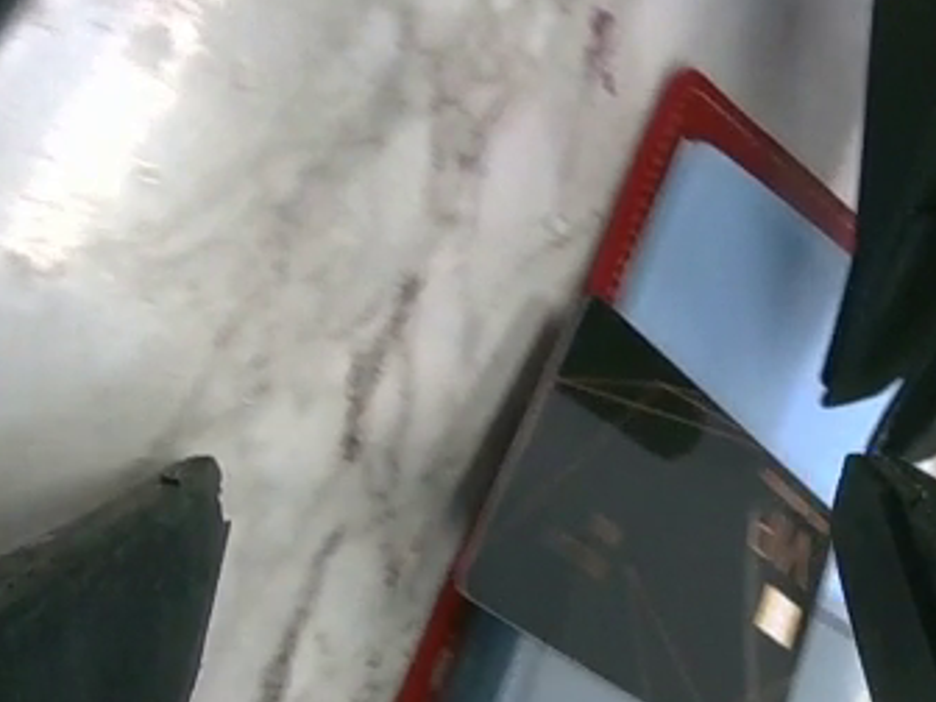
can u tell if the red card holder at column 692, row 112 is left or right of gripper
Right.

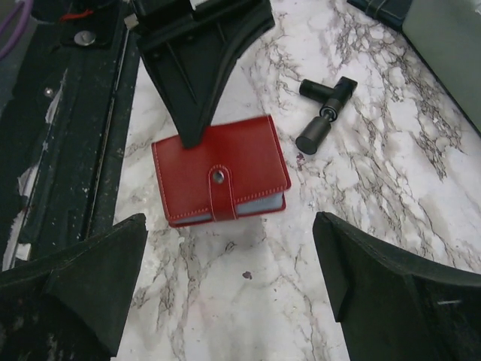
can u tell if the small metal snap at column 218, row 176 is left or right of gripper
Left.

